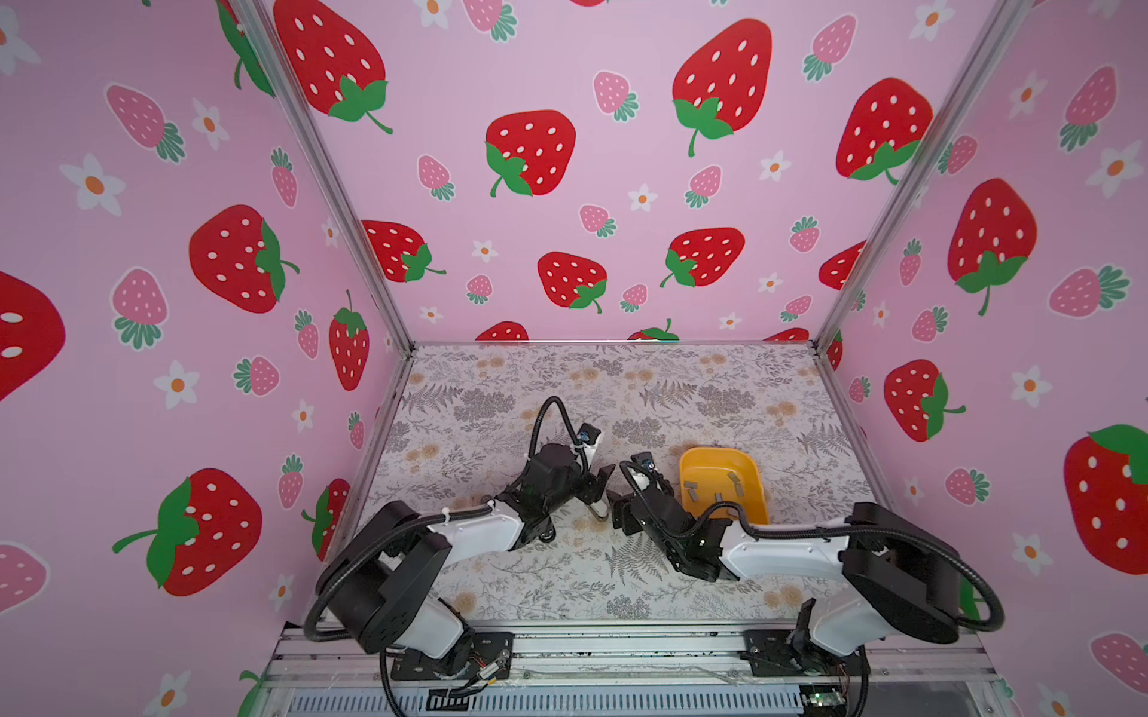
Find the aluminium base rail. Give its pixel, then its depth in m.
(690, 670), 0.743 m
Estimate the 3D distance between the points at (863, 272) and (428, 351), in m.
1.14
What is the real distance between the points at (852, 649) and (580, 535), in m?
0.49
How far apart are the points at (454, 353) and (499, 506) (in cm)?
68.9
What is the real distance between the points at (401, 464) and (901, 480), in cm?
111.5
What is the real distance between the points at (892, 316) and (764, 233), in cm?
34.7
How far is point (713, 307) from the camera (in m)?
1.19
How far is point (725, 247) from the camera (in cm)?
104.8
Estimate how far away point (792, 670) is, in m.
0.73
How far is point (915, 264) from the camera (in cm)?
92.0
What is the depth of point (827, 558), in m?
0.48
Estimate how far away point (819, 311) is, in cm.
119.4
